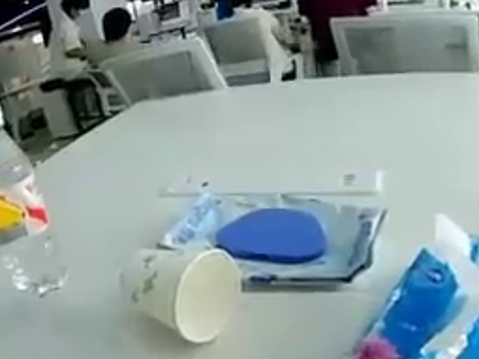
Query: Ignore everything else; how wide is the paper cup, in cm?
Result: Maybe 9.3 centimetres.
